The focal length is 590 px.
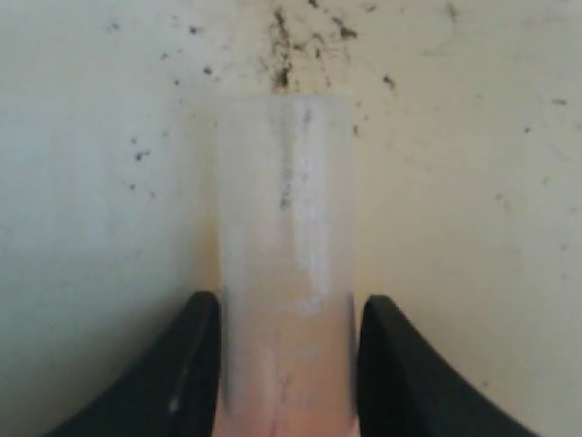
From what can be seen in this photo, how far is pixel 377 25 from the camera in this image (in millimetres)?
107

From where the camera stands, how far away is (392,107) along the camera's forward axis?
0.115m

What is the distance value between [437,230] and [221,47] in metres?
0.058

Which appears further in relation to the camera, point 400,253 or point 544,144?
point 400,253

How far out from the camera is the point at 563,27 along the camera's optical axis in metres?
0.089

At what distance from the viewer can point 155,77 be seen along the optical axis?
0.367 ft

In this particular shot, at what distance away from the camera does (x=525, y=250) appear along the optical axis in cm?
10.5

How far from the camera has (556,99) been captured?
9.5 centimetres

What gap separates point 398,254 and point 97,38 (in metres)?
0.072

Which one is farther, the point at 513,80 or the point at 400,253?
the point at 400,253

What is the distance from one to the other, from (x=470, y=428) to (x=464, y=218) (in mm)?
46

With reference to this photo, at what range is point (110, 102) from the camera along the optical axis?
0.346ft

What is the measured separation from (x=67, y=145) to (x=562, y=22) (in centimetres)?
8.3

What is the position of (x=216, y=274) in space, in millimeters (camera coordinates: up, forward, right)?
(-12, 127, -16)

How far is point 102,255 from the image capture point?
0.108 m

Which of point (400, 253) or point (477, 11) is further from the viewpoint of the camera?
point (400, 253)

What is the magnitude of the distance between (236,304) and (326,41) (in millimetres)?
54

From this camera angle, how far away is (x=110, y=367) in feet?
0.363

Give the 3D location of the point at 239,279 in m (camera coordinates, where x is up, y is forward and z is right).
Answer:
(-0.011, 0.107, -0.009)

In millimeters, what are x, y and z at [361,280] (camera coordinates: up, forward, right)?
(-14, 130, 15)

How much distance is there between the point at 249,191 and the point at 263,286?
17 mm
